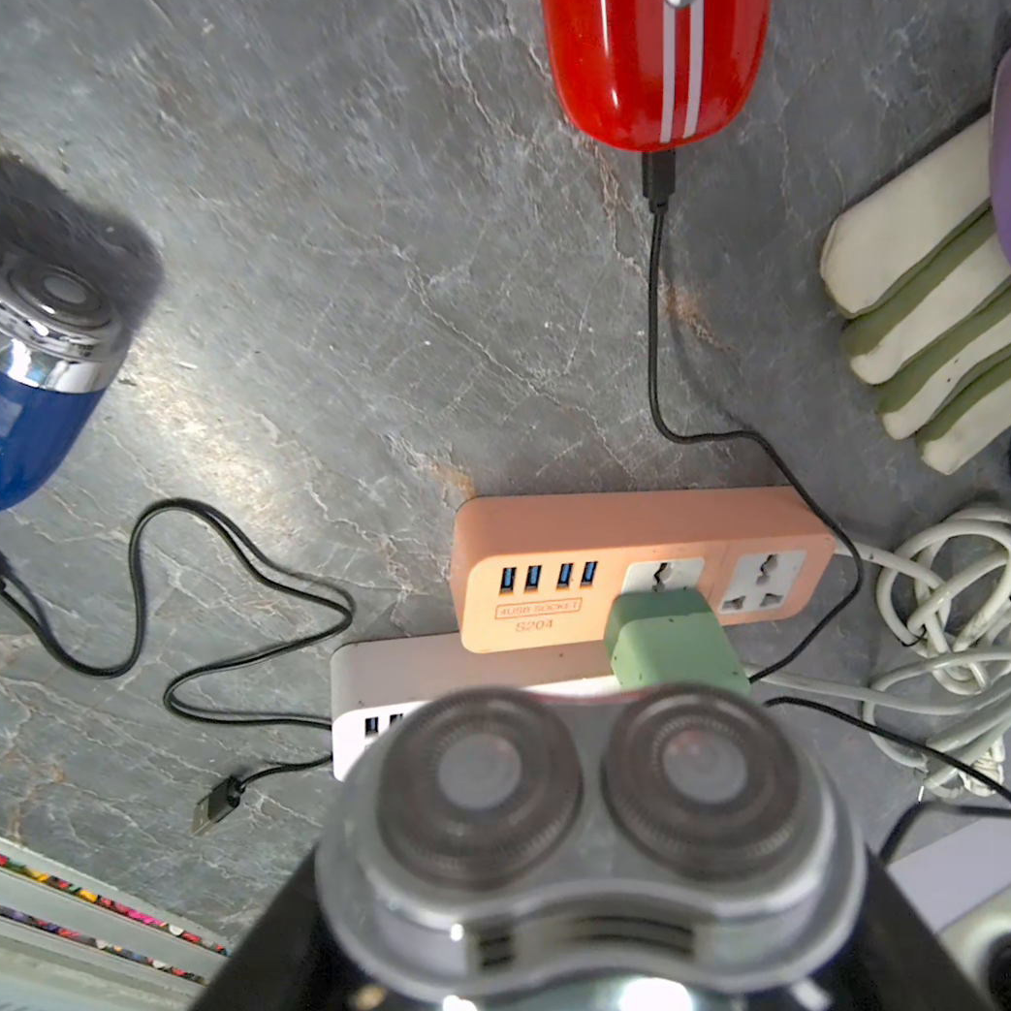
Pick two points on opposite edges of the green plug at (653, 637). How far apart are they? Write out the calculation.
Real size: about 4.7 cm
Edges: (605, 636), (729, 641)
Size in the image = sqrt((729 - 605)^2 + (641 - 636)^2) = 124 px
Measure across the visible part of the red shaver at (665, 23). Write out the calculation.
Real size: about 5.3 cm
Edges: (545, 23), (768, 23)
Size in the image = 768 - 545 = 223 px
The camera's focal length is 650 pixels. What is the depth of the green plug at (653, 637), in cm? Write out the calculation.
Depth = focal length * real size / size in the image = 650 * 4.7 / 124 = 24.6 cm
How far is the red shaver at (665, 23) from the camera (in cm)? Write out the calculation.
Depth = focal length * real size / size in the image = 650 * 5.3 / 223 = 15.4 cm
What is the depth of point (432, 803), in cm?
6.2
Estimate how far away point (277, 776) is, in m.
0.311
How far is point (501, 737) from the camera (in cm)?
6.7
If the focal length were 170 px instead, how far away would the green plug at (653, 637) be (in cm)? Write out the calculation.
Depth = focal length * real size / size in the image = 170 * 4.7 / 124 = 6.4 cm
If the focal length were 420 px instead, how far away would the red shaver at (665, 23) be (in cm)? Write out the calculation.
Depth = focal length * real size / size in the image = 420 * 5.3 / 223 = 10.0 cm
